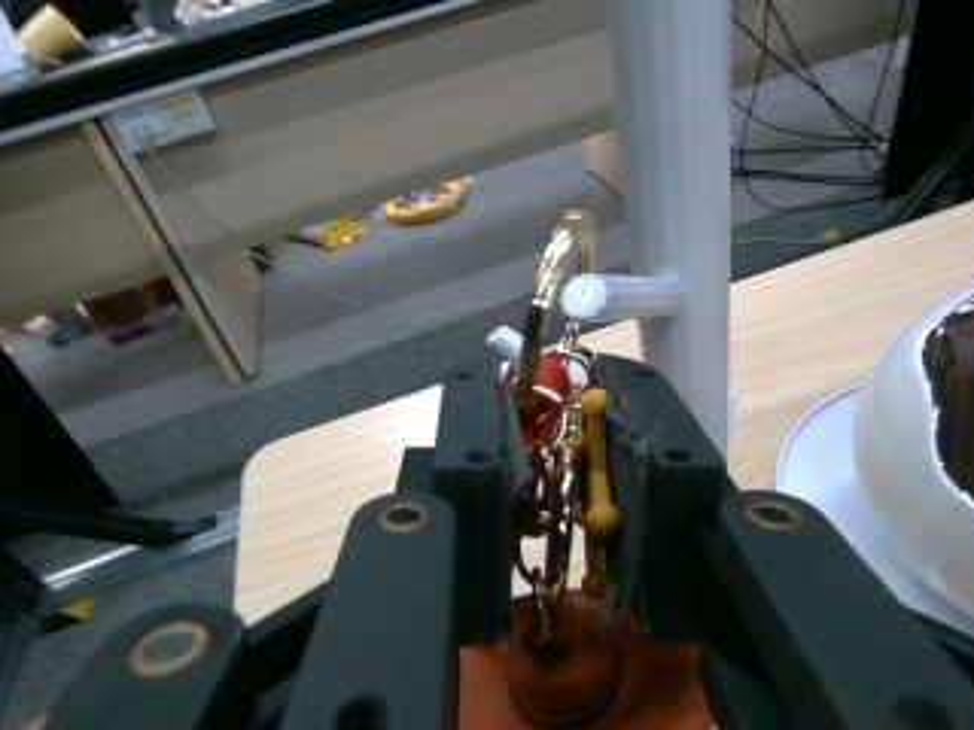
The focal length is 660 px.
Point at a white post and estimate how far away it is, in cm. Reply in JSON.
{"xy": [668, 34], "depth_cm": 10.6}
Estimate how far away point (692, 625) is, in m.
0.083
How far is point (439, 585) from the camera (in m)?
0.061
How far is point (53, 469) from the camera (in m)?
1.148
